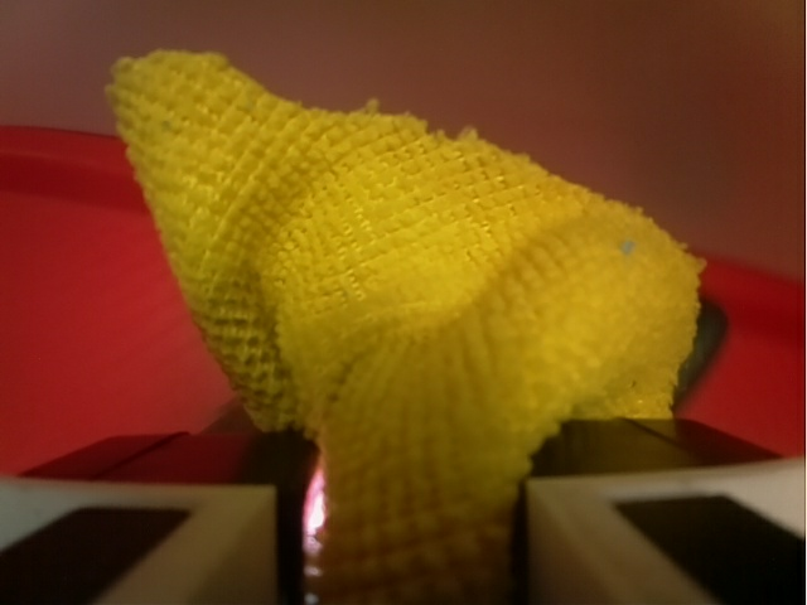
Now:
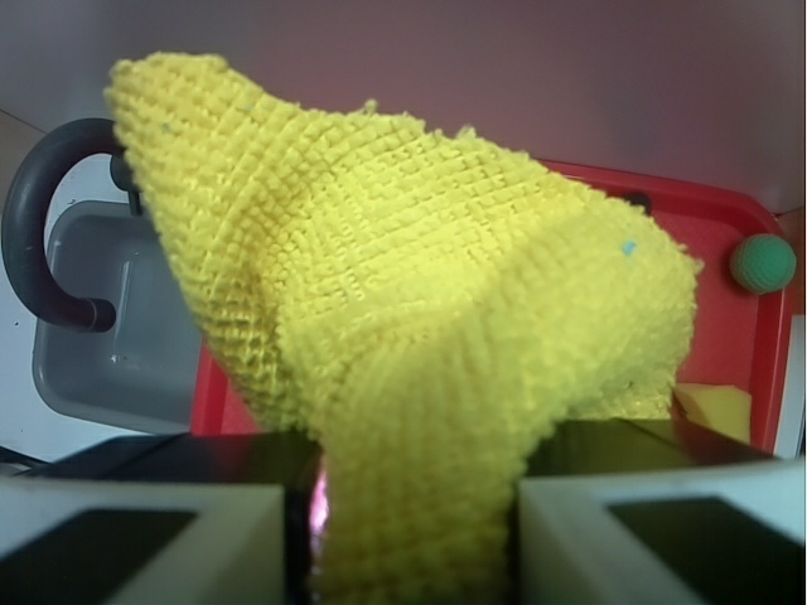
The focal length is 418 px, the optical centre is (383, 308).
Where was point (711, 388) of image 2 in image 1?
out of view
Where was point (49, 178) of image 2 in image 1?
out of view
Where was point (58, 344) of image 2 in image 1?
out of view
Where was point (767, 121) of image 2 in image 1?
out of view
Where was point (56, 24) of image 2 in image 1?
out of view
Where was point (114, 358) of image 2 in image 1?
out of view
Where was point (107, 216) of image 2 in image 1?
out of view
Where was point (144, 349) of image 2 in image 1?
out of view
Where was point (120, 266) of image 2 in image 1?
out of view
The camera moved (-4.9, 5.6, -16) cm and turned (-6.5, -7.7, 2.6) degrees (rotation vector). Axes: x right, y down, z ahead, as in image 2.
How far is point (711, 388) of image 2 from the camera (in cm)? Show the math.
Same point in image 1: out of view, so can't triangulate
Depth by eye ≈ 26.1 cm
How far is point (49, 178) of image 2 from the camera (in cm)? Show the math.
Same point in image 1: out of view, so can't triangulate
Depth by eye ≈ 21.1 cm
